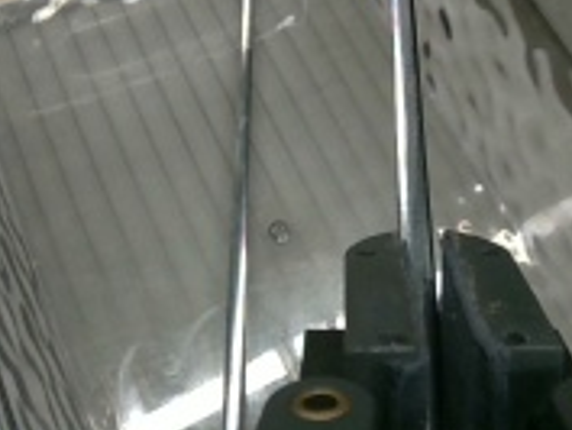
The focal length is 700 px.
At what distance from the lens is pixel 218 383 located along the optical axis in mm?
211

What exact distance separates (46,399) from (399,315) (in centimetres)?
11.7

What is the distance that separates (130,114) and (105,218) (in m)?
0.040

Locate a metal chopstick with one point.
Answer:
(412, 147)

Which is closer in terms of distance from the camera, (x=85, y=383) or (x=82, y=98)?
(x=85, y=383)

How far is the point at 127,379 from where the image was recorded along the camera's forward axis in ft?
0.694

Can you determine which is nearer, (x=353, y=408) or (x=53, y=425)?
(x=353, y=408)

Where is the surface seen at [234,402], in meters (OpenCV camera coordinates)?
(-0.015, 0.055, 0.208)

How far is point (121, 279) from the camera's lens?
22.6 cm

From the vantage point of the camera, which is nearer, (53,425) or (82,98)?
(53,425)

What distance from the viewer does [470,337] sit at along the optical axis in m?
0.080

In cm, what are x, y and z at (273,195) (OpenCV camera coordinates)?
(-0.4, -0.6, 23.8)

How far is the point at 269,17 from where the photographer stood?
27.1 centimetres

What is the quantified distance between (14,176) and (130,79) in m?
0.052

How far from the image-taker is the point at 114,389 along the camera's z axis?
21.0cm

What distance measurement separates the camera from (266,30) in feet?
0.881

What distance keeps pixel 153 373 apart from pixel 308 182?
8.0 cm

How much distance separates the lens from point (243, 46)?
263mm
